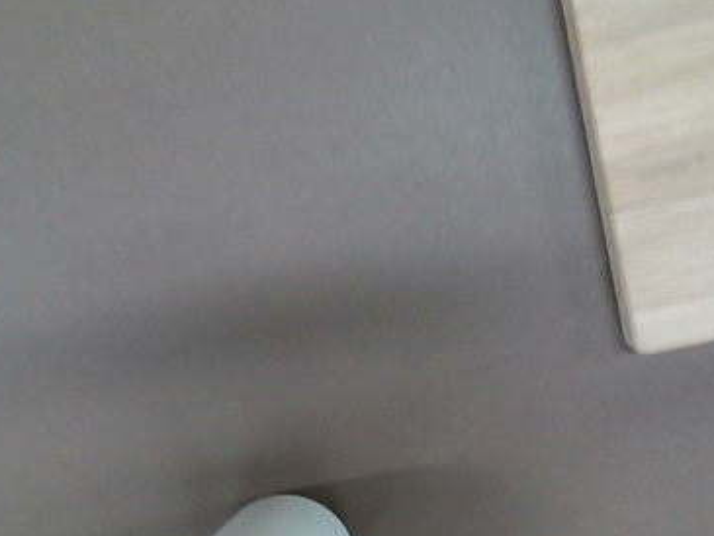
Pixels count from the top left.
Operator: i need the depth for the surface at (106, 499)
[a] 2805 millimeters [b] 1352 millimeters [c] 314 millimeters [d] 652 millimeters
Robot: [c] 314 millimeters
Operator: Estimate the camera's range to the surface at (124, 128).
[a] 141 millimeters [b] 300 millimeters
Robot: [b] 300 millimeters
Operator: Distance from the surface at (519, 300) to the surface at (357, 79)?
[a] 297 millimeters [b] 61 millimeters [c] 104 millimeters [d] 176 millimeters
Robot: [c] 104 millimeters
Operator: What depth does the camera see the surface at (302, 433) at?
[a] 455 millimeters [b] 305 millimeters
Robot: [b] 305 millimeters
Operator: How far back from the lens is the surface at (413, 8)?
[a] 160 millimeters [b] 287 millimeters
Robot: [b] 287 millimeters
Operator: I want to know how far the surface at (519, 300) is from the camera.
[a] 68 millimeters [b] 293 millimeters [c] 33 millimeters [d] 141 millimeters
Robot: [b] 293 millimeters
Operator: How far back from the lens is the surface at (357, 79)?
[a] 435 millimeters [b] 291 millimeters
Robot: [b] 291 millimeters
